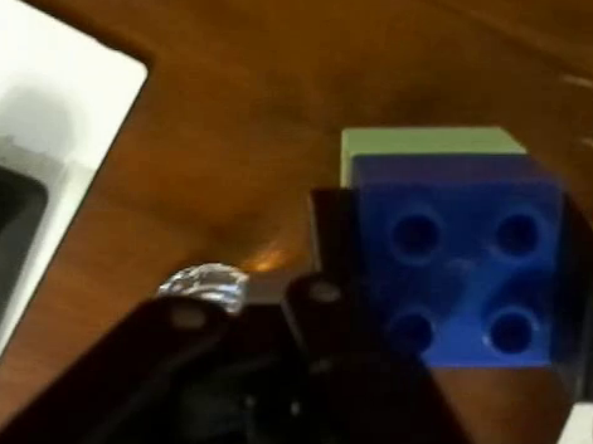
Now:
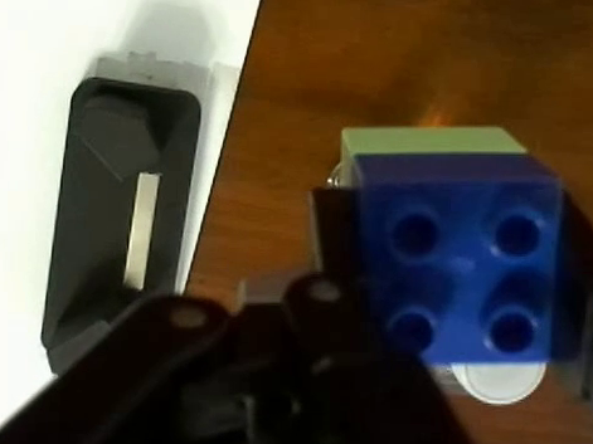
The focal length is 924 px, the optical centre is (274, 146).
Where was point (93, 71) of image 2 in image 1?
out of view
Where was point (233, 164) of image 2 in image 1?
[70, 254]
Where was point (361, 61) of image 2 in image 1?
[214, 187]
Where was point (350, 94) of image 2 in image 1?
[198, 214]
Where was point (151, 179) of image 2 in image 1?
out of view
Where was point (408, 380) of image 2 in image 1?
on the gripper
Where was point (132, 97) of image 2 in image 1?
out of view
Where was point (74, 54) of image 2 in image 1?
out of view
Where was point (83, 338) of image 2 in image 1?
out of view
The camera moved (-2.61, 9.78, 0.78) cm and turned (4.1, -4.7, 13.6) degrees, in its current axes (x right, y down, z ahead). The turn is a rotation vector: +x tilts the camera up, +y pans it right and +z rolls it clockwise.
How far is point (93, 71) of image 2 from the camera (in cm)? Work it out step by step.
Match in image 1: out of view, so can't triangulate
Estimated depth ≈ 44.0 cm
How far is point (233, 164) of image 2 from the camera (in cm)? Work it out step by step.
Match in image 1: (70, 254)
Lens distortion: small
Without the rotation = (70, 254) rotated by (-4.1, 4.7, -13.6) degrees = (184, 355)
Parallax in y = 355 − 164 = 191 px
Pixels from centre = 355 − 146 = 209 px
Depth = (focal length × move down − pixels from centre × move ahead) ÷ parallax = (924 × 9.78 − 209 × 0.78) ÷ 191 = (9036.72 − 163.02) ÷ 191 = 8873.7 ÷ 191 = 46.5 cm
